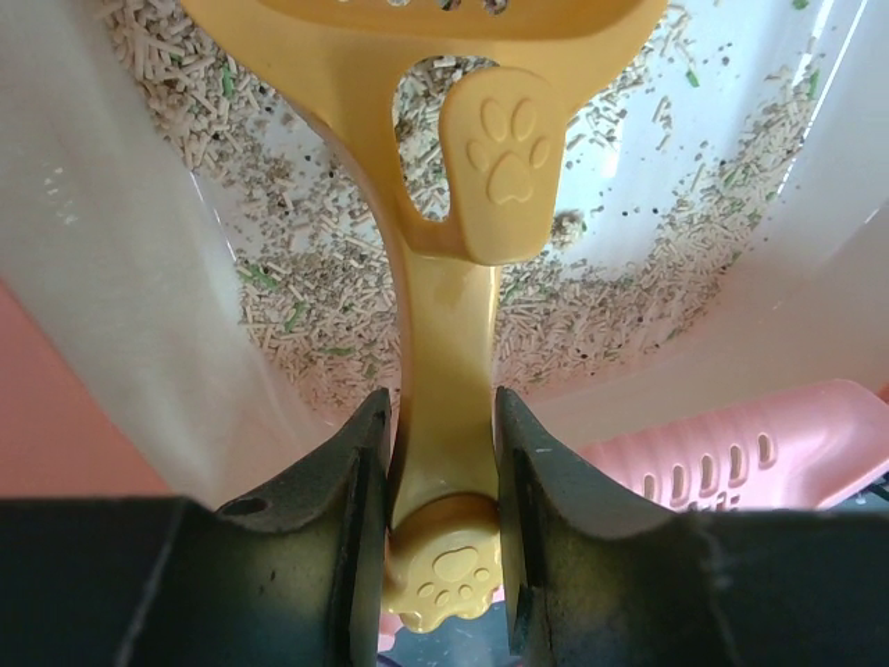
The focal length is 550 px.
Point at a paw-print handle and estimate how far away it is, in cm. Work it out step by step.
Position in the image: (502, 124)
Edges: (503, 67), (503, 263)
Size in the image = 263 - 67 = 196 px
Real size ≈ 3.1 cm
Distance = focal length · real size / size in the image = 550 · 3.1 / 196 = 8.7 cm
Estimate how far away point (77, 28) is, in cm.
13.0
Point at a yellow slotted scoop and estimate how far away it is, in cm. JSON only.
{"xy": [338, 56], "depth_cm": 8.8}
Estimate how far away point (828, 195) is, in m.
0.226
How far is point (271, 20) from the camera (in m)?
0.083
